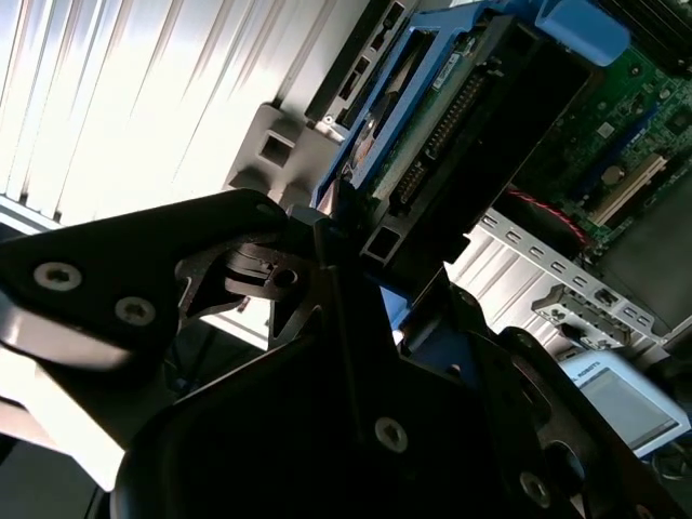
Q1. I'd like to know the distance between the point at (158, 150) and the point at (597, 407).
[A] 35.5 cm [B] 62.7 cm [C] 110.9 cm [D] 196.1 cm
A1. [B] 62.7 cm

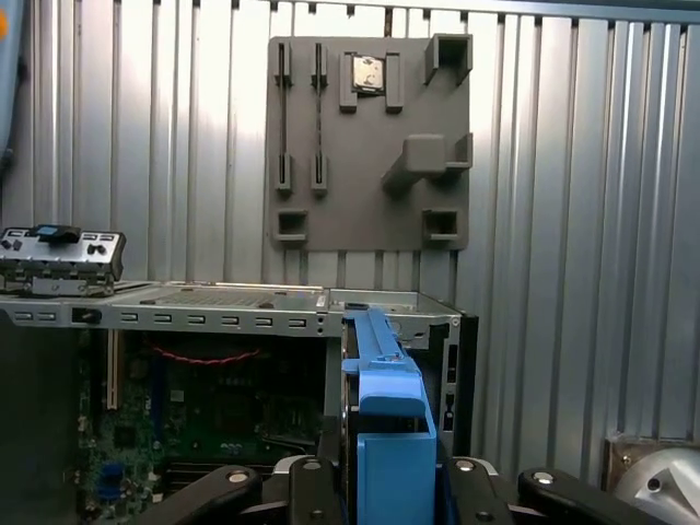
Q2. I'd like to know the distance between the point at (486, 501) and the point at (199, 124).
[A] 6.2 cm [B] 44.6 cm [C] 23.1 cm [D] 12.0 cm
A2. [B] 44.6 cm

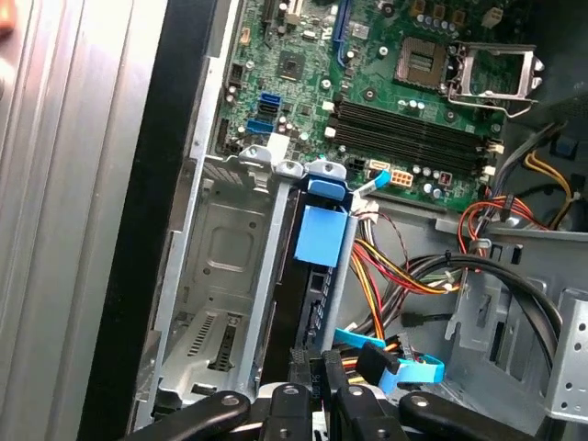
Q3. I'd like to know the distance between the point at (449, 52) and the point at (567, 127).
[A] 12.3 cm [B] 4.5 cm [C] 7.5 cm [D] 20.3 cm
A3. [A] 12.3 cm

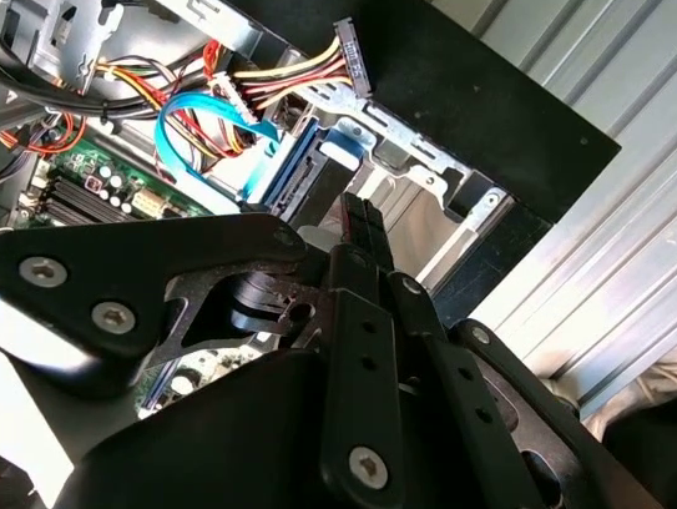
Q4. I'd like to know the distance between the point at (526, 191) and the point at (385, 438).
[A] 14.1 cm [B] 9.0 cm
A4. [A] 14.1 cm

